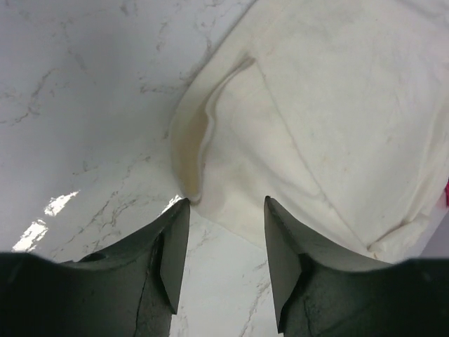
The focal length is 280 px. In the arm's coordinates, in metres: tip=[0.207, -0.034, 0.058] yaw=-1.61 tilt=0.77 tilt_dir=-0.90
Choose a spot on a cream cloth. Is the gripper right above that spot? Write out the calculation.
Cream cloth: pixel (316, 111)
Going straight down, the gripper lands at: (180, 173)
Gap right in the image: about 0.138 m
Gap up in the image: about 0.025 m
Image right, in the arm's axes = (cos(yaw), sin(yaw)) = (cos(-1.61), sin(-1.61)) = (-0.039, -0.999)
Image up, in the arm's axes = (-sin(yaw), cos(yaw)) = (0.999, -0.039)
Move = gap right * image right + gap up * image up = 0.138 * (-0.039, -0.999) + 0.025 * (0.999, -0.039) = (0.020, -0.139) m
Target = tip + move = (0.207, -0.034) + (0.020, -0.139) = (0.227, -0.173) m
Length of the move = sqrt(0.020^2 + (-0.139)^2) = 0.140 m
Lined up (within 0.02 m)? 0.140 >= 0.02, so no
